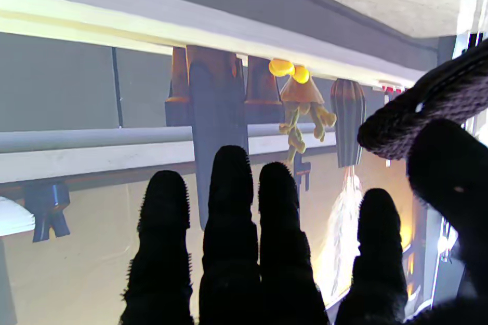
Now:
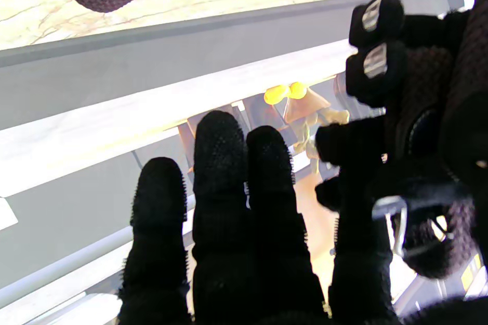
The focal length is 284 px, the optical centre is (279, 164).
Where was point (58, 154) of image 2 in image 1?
[17, 6]
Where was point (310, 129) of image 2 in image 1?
[299, 117]
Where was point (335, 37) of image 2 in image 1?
[347, 44]
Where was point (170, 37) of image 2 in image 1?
out of view
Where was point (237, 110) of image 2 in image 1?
[240, 63]
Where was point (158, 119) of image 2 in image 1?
[155, 29]
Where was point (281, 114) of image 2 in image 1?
[279, 89]
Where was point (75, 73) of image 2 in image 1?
out of view
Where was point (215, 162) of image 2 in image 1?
moved
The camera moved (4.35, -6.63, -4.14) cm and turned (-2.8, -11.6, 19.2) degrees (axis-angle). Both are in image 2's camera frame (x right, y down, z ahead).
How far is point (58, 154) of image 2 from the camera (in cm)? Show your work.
In image 1: (17, 6)
Lens distortion: too large to triangulate
Estimated depth ≈ 32.8 cm
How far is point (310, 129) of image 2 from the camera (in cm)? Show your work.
In image 1: (299, 117)
Lens distortion: small
With the camera's turn undone = (299, 117) rotated by (2.8, 11.6, -19.2) degrees = (338, 87)
Disparity in y = 87 − 129 = -42 px
Pixels from centre = 87 − 164 = -77 px
Depth = (focal length × move down − pixels from centre × move ahead) ÷ disparity = (284 × (-6.63) − (-77) × (-4.14)) ÷ (-42) = (-1882.92 − 318.78) ÷ (-42) = -2201.7 ÷ (-42) = 52.4 cm
